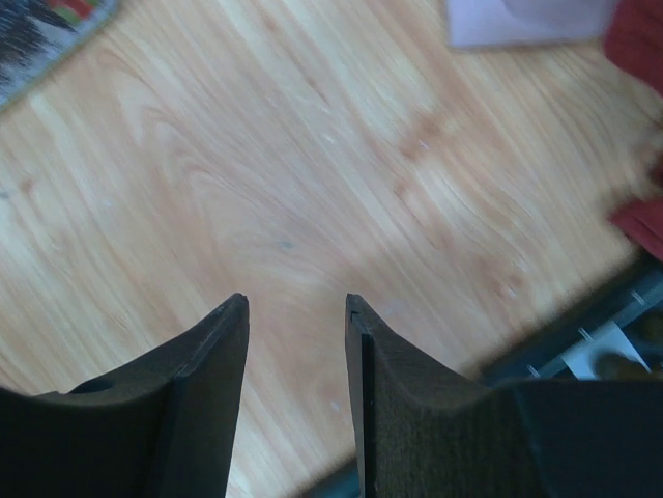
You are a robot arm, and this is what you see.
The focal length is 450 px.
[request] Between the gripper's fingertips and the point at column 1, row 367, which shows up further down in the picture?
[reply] the point at column 1, row 367
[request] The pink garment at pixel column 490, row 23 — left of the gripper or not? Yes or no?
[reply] no
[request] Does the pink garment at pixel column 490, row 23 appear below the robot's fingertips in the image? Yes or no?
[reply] no
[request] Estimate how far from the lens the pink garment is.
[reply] about 8.6 in
